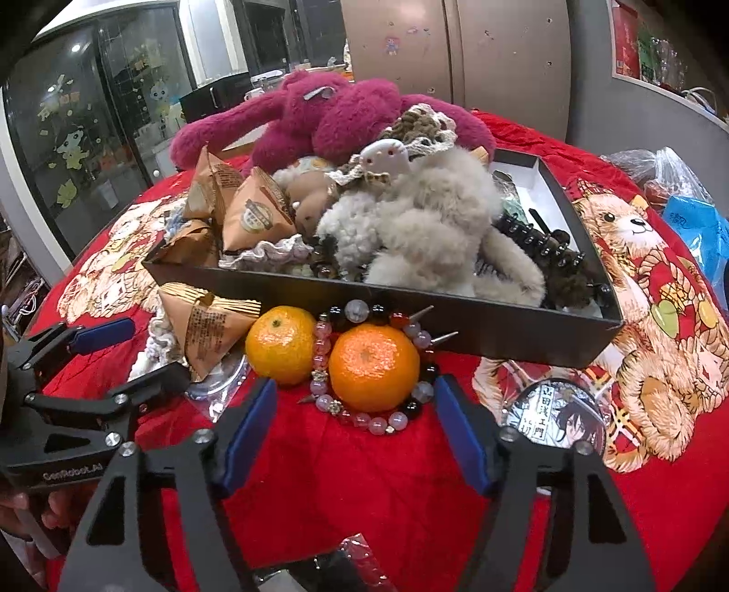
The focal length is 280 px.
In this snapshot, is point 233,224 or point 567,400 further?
point 233,224

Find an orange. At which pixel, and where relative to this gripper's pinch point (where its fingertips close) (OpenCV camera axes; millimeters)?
(374, 371), offset (6, -10, -22)

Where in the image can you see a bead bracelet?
[365,419]

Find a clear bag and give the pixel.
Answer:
[556, 419]

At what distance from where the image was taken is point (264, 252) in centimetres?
13.8

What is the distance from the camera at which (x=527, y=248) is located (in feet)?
0.43

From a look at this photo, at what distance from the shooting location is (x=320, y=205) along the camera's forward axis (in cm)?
14.5

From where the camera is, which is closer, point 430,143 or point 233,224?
point 430,143

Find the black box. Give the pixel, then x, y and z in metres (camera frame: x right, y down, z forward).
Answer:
(410, 310), at (0.023, 0.002, 0.116)

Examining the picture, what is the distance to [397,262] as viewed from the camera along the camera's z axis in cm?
10.8

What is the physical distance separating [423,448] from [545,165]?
0.26 metres

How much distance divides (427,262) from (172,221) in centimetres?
19.3

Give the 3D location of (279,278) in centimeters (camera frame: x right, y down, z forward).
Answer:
(-3.7, -1.2, 12.9)

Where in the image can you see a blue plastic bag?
(697, 228)

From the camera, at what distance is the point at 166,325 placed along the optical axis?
0.406 feet

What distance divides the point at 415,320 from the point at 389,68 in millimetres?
1152

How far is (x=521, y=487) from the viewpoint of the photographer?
0.161 ft

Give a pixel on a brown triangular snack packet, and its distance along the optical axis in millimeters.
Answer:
(205,328), 129 millimeters

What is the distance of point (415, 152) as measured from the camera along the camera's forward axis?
0.344ft

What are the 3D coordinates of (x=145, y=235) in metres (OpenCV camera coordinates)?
(-0.297, -0.098, 0.302)

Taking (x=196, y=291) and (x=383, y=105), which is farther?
(x=383, y=105)

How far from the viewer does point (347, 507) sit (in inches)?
3.60

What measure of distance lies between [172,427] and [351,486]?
106 millimetres
